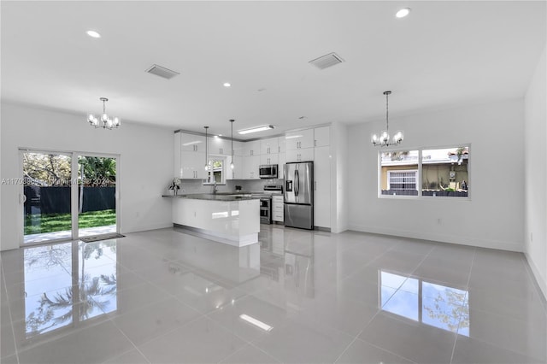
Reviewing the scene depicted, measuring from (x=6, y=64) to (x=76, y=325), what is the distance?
3.34 meters

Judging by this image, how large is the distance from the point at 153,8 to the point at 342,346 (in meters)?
3.25

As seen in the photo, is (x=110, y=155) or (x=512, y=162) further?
(x=110, y=155)

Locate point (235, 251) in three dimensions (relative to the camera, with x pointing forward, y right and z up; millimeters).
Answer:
(4930, -725, -1327)

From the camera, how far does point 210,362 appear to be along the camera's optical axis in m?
1.88

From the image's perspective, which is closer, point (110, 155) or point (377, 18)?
point (377, 18)

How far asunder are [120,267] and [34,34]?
10.3 feet

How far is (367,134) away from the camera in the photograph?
264 inches

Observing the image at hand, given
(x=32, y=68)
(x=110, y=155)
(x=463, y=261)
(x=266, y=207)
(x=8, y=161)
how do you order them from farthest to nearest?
(x=266, y=207)
(x=110, y=155)
(x=8, y=161)
(x=463, y=261)
(x=32, y=68)

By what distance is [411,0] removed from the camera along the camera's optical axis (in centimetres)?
218

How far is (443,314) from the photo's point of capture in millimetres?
2602

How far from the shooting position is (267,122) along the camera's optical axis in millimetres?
6512

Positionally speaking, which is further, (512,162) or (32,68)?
(512,162)

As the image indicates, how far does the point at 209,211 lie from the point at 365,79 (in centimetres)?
419

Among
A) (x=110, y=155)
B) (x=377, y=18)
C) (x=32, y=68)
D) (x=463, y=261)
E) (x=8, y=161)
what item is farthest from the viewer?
(x=110, y=155)

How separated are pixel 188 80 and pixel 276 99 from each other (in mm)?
1583

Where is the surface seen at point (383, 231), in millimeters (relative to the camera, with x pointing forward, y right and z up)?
(6430, 2729, -1221)

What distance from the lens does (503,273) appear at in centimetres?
369

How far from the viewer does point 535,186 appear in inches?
145

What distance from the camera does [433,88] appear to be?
4.22 meters

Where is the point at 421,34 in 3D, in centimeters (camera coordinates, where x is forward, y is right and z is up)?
(268, 154, 153)

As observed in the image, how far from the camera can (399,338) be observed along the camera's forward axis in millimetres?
2189

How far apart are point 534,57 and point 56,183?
8.60 meters
